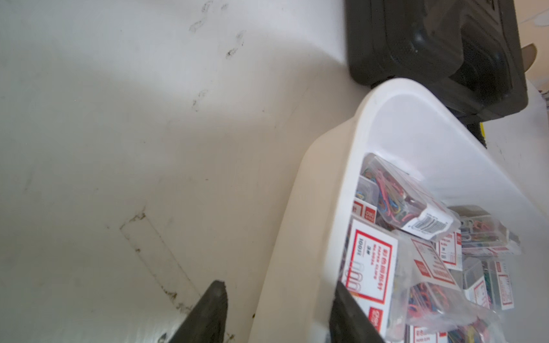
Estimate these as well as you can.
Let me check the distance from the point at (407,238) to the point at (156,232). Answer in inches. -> Close to 6.8 inches.
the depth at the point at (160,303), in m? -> Approximately 0.112 meters.
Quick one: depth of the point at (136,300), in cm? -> It's roughly 10.8 centimeters from the lens.
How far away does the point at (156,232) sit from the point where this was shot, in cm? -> Roughly 11.4 centimeters from the viewpoint.
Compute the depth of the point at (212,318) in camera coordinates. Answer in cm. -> About 7.6 centimeters.
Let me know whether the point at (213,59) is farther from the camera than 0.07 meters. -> yes
